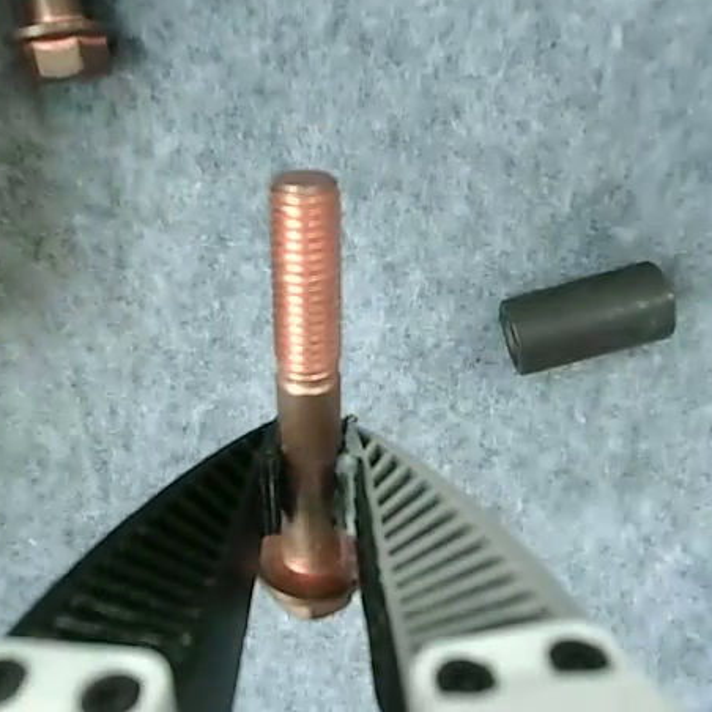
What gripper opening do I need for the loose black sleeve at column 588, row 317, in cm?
That'd be about 1.7 cm.

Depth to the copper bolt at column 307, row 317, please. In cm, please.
10.6 cm.

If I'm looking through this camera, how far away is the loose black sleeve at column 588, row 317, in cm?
15.4 cm, roughly.

